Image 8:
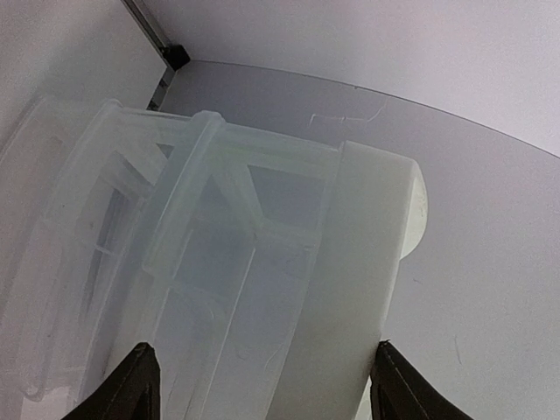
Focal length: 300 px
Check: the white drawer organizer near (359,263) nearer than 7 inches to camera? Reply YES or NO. YES.
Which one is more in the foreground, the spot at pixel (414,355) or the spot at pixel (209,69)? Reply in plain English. The spot at pixel (414,355) sits closer.
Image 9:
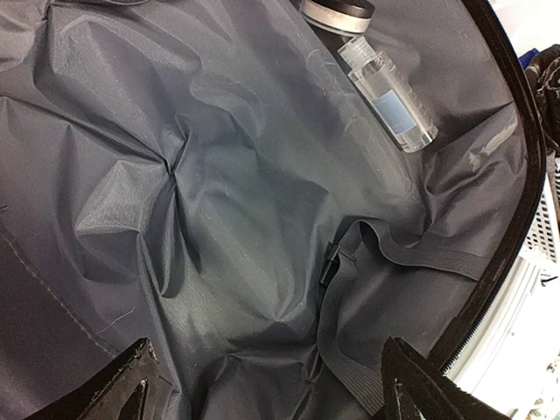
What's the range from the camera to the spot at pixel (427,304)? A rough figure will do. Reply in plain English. Its depth is about 7 inches.
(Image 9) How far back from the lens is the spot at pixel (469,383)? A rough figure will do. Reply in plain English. I'd say 13 inches.
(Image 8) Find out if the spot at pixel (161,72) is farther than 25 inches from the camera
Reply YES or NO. NO.
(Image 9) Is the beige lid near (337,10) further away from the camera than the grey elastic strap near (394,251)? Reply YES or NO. NO.
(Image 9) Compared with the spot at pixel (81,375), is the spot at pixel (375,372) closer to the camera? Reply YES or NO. NO.
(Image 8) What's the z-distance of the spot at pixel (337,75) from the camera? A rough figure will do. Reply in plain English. Close to 12 inches.
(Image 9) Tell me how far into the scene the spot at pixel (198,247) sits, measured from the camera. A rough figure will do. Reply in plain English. The depth is 7 inches.
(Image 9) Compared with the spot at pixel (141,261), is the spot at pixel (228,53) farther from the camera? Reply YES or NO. YES.
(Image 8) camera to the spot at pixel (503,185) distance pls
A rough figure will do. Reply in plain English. I'd say 10 inches.
